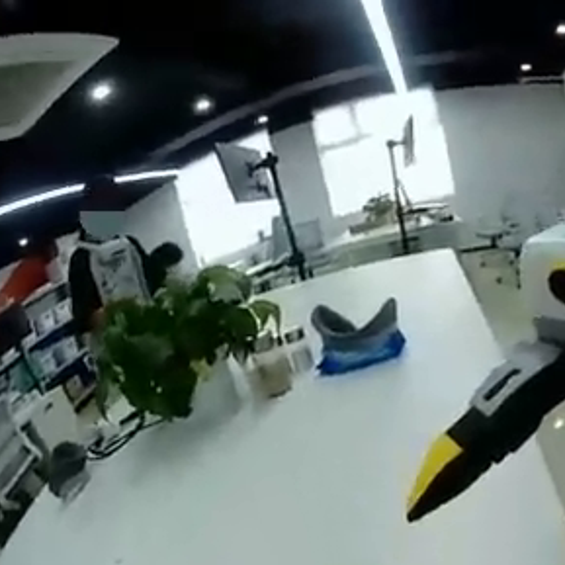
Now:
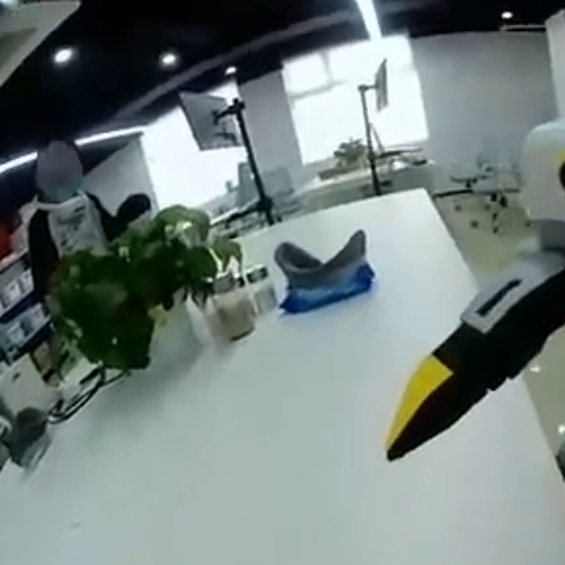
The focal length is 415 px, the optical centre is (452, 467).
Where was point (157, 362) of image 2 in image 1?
[198, 413]
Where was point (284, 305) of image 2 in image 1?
[320, 367]
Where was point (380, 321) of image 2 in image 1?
[408, 386]
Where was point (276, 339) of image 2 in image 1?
[312, 398]
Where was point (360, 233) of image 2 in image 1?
[392, 301]
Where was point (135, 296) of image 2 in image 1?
[180, 350]
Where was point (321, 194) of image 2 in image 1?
[351, 249]
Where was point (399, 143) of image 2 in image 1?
[426, 200]
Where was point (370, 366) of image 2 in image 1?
[401, 430]
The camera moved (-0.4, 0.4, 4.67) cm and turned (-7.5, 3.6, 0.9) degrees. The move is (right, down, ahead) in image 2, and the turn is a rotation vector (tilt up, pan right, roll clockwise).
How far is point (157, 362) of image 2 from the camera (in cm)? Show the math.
In image 1: (198, 413)
Lens distortion: too large to triangulate
Estimated depth ≈ 59.6 cm
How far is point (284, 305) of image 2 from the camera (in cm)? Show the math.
In image 1: (320, 367)
Lens distortion: too large to triangulate
Estimated depth ≈ 66.7 cm
